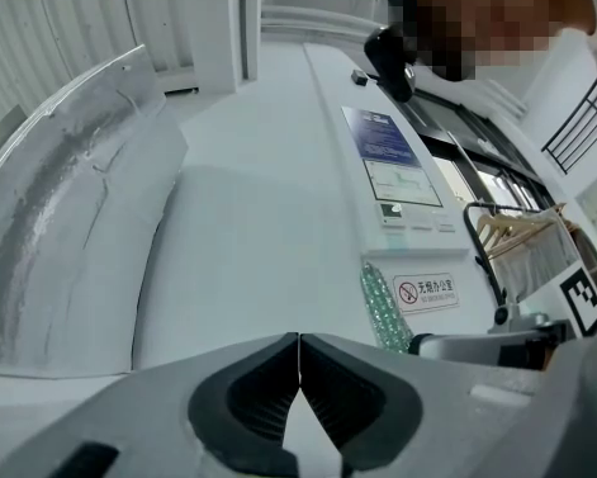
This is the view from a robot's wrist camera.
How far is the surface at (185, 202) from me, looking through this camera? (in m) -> 0.556 metres.
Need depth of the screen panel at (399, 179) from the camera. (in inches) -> 26.2 inches.
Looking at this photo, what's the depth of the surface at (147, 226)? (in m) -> 0.388 metres.
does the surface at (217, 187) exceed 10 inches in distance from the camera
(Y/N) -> Y.
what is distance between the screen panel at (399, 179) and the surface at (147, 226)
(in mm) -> 821 millimetres.
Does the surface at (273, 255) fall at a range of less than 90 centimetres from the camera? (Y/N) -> Y.
